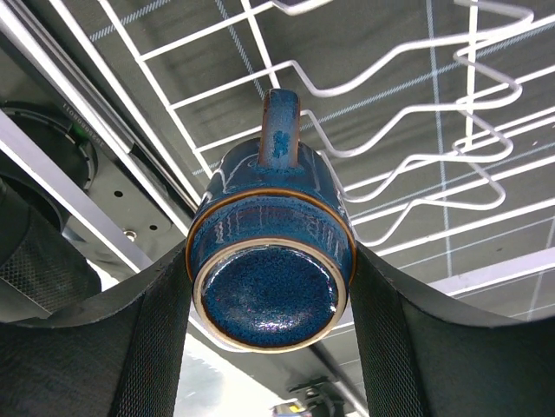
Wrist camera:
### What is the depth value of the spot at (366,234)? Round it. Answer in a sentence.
The z-distance from the camera to the spot at (366,234) is 13 in.

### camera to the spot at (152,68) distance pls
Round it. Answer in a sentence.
The estimated depth of the spot at (152,68) from the camera is 8 in.

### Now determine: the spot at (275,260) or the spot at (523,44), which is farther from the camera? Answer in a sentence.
Depth comparison of the spot at (275,260) and the spot at (523,44): the farther is the spot at (523,44).

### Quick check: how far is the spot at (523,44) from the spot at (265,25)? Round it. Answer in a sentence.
The distance separating the spot at (523,44) and the spot at (265,25) is roughly 7 in.

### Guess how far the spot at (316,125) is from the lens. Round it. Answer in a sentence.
Relative to the camera, the spot at (316,125) sits at a depth of 9 in.

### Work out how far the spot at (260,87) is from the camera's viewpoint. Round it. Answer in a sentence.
Along the camera's viewing axis, the spot at (260,87) is 8 in out.

